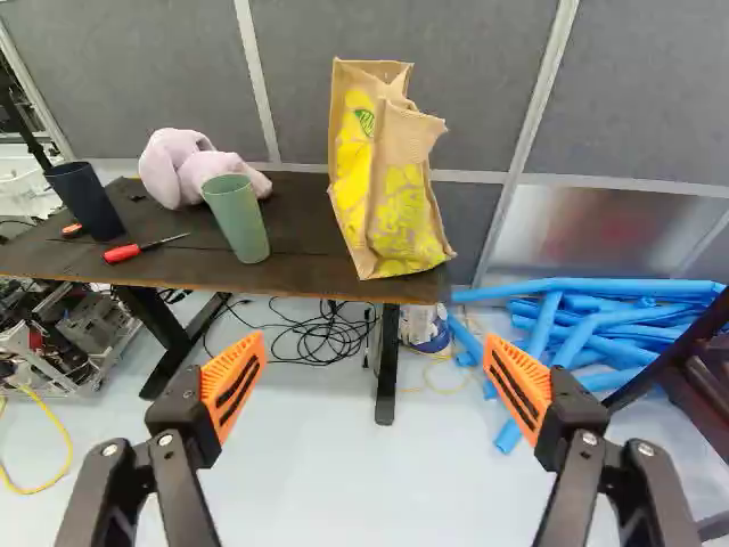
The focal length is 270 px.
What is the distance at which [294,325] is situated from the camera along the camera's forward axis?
128.0cm

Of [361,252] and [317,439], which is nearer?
[361,252]

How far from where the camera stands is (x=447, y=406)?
100.9 cm

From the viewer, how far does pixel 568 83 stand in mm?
833

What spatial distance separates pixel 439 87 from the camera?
81.2 cm

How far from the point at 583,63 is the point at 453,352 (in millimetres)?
1062

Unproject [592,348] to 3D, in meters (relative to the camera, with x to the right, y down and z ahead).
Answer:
(0.866, 0.254, 1.071)

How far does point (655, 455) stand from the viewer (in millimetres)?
96

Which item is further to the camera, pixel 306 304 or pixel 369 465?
pixel 306 304

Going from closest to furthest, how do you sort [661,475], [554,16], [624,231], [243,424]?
[661,475] → [554,16] → [243,424] → [624,231]

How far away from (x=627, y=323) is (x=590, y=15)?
3.495 ft

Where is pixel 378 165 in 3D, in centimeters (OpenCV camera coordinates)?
(0.6, -18.0, 41.4)

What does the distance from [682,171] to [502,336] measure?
34.97 inches

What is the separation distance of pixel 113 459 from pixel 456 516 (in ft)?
3.144

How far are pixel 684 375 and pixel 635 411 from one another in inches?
18.74

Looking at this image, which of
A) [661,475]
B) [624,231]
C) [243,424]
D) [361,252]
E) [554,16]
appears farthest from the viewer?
[624,231]

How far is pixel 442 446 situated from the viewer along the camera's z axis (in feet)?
2.979

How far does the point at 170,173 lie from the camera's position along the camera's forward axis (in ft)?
2.181

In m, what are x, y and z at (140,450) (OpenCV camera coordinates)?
(-0.093, 0.066, 0.106)

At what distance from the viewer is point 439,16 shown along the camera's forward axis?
0.698 meters

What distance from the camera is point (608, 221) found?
3.526ft

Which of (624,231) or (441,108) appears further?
(624,231)

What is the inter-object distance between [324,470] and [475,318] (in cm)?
88.9
